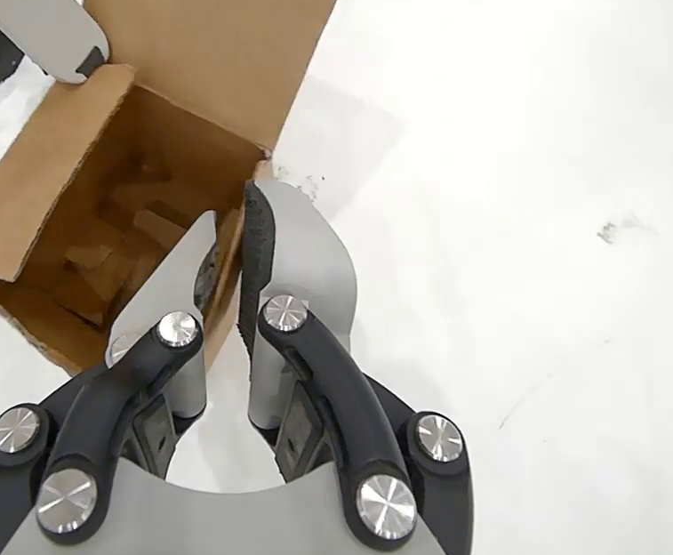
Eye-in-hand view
(1) depth of the point at [561, 269]
In cm, please. Don't use digits.
Solution: twenty-one centimetres
(2) how far apart the point at [561, 269] and the carton located at [56, 172]
In cm, please. Don't use digits.
Solution: twenty centimetres
(3) Determine whether the carton located at [56, 172] is positioned at a distance of less than 5 centimetres from the camera.
Solution: no
